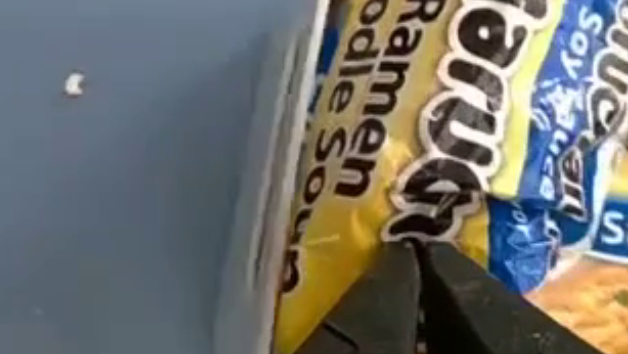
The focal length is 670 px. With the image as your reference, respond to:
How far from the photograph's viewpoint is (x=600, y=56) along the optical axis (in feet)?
0.379

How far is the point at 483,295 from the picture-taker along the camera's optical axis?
3.25 inches

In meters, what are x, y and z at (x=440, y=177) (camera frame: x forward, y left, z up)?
(0.106, -0.020, 0.000)

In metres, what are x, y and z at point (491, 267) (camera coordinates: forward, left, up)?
(0.108, -0.030, -0.015)

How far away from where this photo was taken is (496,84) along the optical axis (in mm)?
107

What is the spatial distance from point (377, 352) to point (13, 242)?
0.136 meters

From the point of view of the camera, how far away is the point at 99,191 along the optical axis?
184 millimetres

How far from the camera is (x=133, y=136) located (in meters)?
0.188

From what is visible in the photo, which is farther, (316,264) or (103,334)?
(103,334)

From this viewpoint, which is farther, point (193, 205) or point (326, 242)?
point (193, 205)

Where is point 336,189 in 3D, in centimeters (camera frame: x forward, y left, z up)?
(11.0, -0.4, -0.2)

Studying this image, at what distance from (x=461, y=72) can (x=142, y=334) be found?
11.9 centimetres

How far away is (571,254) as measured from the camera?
0.393ft

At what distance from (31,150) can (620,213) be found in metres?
0.150

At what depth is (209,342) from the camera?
189mm

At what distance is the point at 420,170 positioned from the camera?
106 mm

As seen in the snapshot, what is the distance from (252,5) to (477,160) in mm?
117

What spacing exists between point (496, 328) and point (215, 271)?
0.128m

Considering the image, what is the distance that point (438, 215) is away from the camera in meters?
0.106

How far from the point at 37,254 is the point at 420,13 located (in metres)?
0.119
